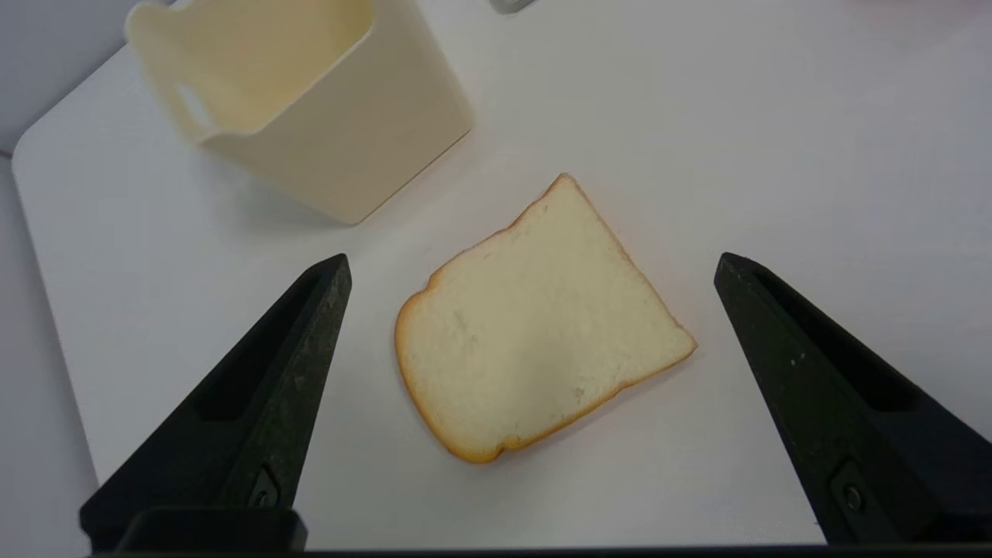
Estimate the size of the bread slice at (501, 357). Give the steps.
Physical span ≈ 13.1 cm
Endpoints: (422, 417), (630, 261)
Span in the image = √((630 − 422)² + (417 − 261)²) = 260 px
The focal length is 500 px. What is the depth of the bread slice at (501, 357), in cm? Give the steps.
Distance from the camera = focal length × physical span ÷ span in the image = 500 × 13.1 ÷ 260 = 25.2 cm
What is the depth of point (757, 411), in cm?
23.1
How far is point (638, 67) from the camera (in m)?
0.288
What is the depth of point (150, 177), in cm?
38.6
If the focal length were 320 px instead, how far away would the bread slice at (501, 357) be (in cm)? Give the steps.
Distance from the camera = focal length × physical span ÷ span in the image = 320 × 13.1 ÷ 260 = 16.1 cm
